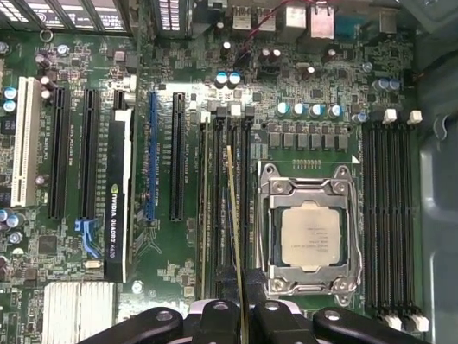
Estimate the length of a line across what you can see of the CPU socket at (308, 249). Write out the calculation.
True span ≈ 8.2 cm
Edge pixels: (307, 293), (311, 178)
Span in the image = √((311 − 307)² + (293 − 178)²) = 115 px
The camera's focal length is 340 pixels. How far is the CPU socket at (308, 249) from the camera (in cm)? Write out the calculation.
Depth = focal length × true span ÷ span in the image = 340 × 8.2 ÷ 115 = 24.2 cm
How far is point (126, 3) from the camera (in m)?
0.203
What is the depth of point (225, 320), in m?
0.103
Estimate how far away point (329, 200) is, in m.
0.247
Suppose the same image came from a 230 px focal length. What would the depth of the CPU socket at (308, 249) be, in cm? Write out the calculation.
Depth = focal length × true span ÷ span in the image = 230 × 8.2 ÷ 115 = 16.4 cm
